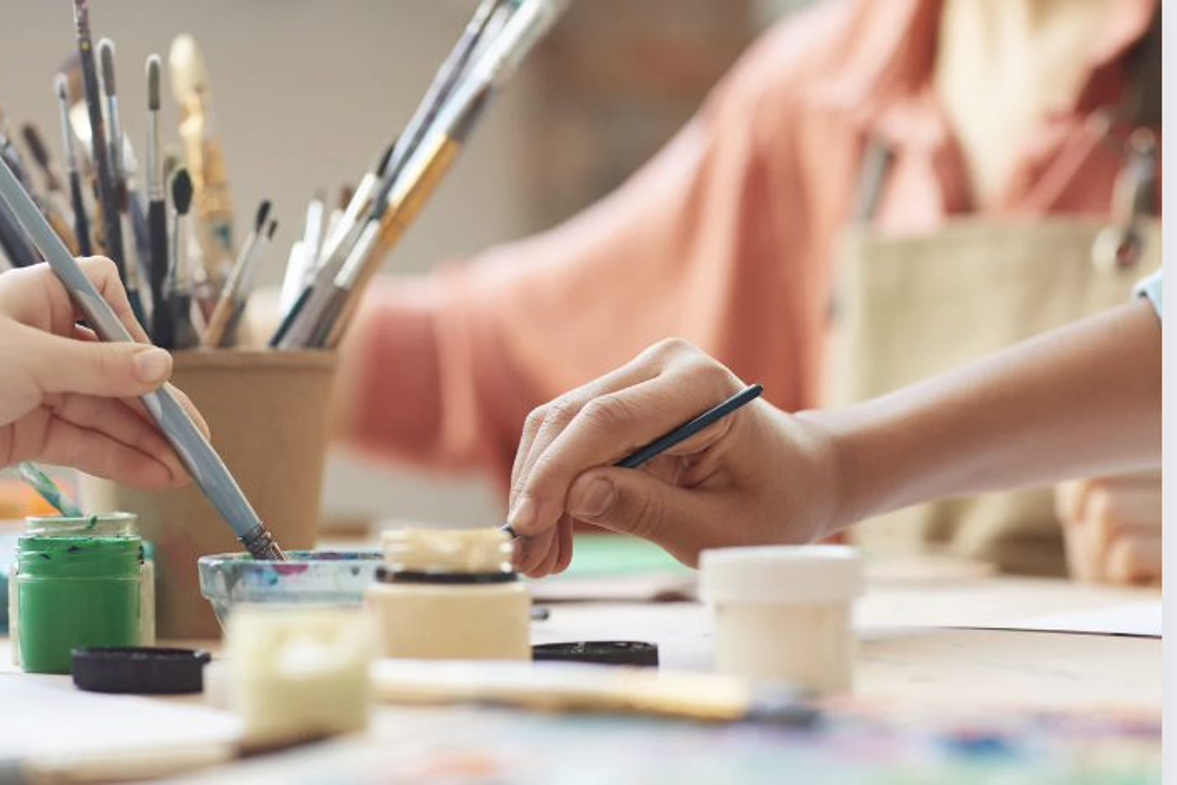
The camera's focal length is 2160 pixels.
The real-world length of the cardboard cylinder holder seen at <254, 453> comes to approximately 5.8 inches.
The longest side of the paint mixing dish seen at <287, 578> is approximately 2.8 inches.
The cream colored paint jar seen at <449, 597> measures 2.4 inches across.
The span of the cardboard cylinder holder seen at <254, 453> from edge to edge is 3.7 inches.
Lengthwise, the white lid seen at <780, 573> comes in at around 2.2 inches.
